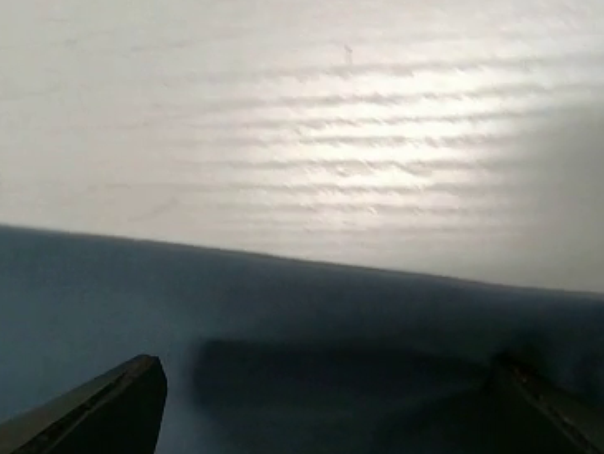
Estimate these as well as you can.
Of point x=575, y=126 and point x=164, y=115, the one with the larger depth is point x=164, y=115.
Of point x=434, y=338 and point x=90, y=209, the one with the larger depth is point x=90, y=209.
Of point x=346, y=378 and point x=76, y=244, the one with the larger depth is point x=76, y=244.
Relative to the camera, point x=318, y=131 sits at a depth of 156 mm.
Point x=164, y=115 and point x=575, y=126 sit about 98 mm from each other.
